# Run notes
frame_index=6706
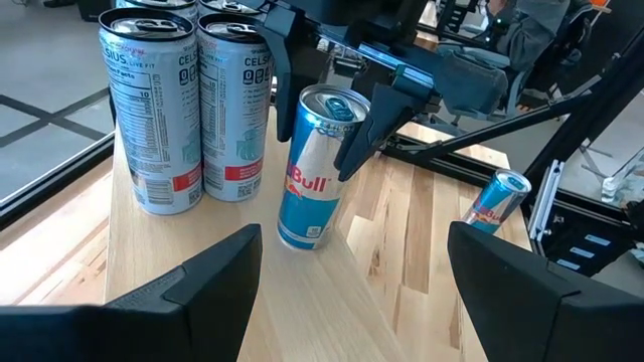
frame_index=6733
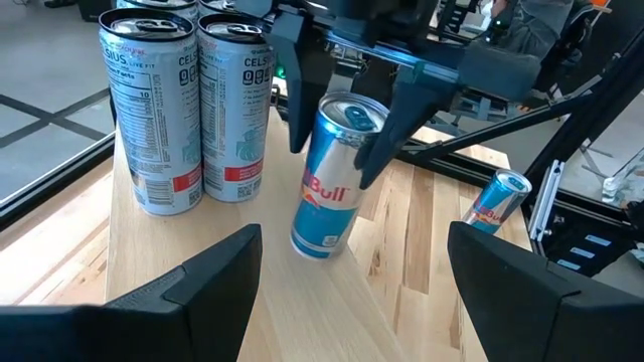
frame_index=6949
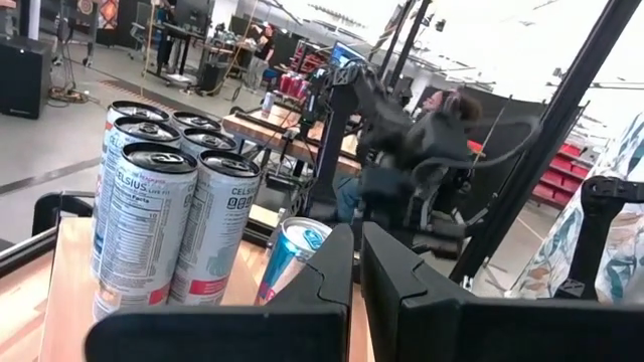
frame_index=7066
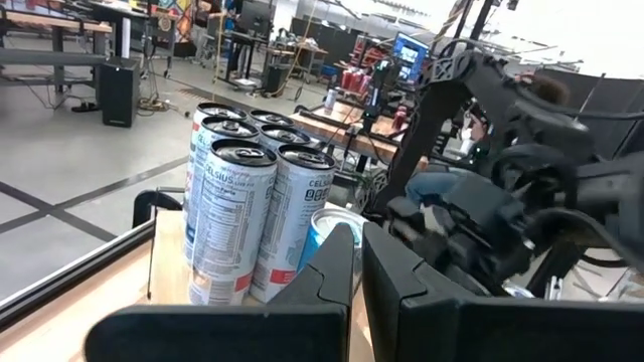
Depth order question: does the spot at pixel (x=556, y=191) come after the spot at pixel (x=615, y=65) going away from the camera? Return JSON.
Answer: {"answer": false}
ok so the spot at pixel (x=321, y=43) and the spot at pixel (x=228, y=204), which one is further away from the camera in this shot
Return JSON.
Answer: {"answer": "spot at pixel (x=321, y=43)"}
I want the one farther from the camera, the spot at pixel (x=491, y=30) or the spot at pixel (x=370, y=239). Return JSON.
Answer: {"answer": "spot at pixel (x=491, y=30)"}
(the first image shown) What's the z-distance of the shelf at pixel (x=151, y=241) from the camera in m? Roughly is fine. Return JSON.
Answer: {"answer_m": 0.27}
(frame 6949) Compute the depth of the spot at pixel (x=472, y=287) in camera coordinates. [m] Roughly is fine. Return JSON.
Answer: {"answer_m": 0.71}
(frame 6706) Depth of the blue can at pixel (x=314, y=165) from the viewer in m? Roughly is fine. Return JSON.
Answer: {"answer_m": 0.23}
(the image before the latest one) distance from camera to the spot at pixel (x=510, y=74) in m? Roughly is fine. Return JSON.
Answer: {"answer_m": 4.63}
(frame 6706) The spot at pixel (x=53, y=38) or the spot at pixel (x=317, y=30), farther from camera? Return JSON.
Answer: {"answer": "spot at pixel (x=53, y=38)"}
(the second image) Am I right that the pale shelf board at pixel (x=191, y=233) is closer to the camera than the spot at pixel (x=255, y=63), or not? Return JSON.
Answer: {"answer": false}
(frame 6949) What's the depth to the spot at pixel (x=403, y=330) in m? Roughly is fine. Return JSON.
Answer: {"answer_m": 0.06}
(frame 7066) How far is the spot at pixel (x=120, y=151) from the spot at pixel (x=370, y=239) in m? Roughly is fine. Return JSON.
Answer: {"answer_m": 3.31}
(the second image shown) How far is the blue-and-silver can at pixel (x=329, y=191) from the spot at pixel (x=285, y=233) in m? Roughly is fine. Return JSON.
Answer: {"answer_m": 0.09}
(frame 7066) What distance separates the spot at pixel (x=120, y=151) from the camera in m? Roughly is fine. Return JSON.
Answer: {"answer_m": 2.85}
